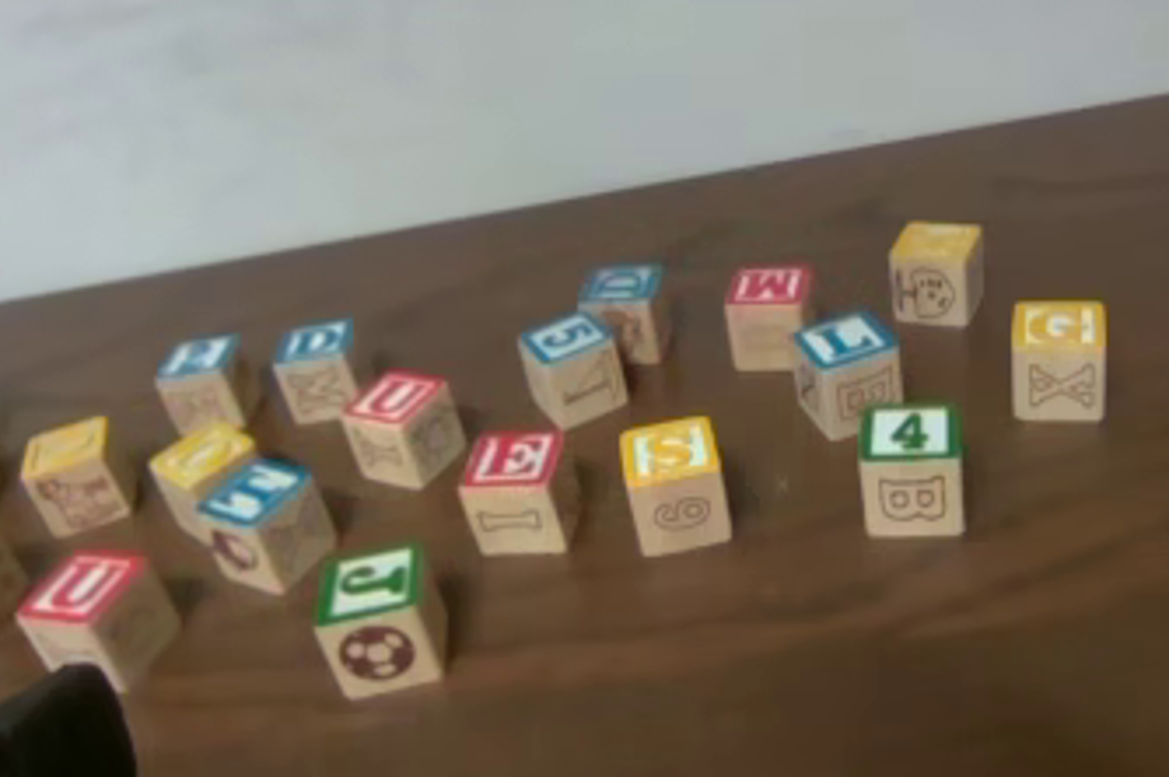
Operator: Depth of the red-faced cube @ (523, 491) from the viewer? No need to be exact.
Robot: 14 inches
Operator: Before the grasp: does the red-faced cube @ (523, 491) fit within a 2 inches grip aperture?
Robot: Yes
